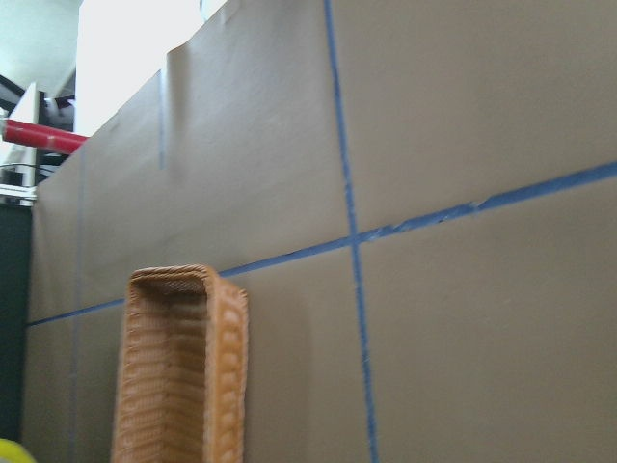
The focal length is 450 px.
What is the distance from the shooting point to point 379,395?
40.9 centimetres

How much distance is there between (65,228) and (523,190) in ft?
3.583

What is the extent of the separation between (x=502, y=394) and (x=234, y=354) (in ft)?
1.006

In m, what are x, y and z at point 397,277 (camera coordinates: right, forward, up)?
(0.080, 0.408, -0.043)

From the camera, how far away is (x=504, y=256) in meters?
0.342

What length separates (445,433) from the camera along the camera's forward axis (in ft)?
1.184

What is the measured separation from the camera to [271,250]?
539 millimetres

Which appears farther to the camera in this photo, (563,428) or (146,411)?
(146,411)

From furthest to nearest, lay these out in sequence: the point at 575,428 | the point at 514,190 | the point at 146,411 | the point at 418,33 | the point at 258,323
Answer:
the point at 146,411, the point at 258,323, the point at 418,33, the point at 514,190, the point at 575,428

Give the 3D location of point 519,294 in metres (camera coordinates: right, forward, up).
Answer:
(0.156, 0.332, -0.048)

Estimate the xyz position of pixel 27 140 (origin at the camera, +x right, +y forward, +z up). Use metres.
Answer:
(-0.781, 1.231, 0.248)

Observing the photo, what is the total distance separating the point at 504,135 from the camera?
13.84 inches

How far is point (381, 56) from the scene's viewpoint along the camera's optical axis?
447 millimetres

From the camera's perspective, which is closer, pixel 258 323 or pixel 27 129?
pixel 258 323

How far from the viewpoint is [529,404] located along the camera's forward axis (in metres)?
0.319

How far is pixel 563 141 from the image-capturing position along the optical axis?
1.051ft

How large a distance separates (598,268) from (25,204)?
1.488 metres

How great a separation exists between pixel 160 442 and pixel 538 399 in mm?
543

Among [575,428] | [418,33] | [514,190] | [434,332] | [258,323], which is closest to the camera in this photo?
[575,428]

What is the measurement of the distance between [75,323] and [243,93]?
0.699 m

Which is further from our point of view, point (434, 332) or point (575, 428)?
point (434, 332)

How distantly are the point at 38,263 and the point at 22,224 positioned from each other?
163mm

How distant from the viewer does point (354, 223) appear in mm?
451
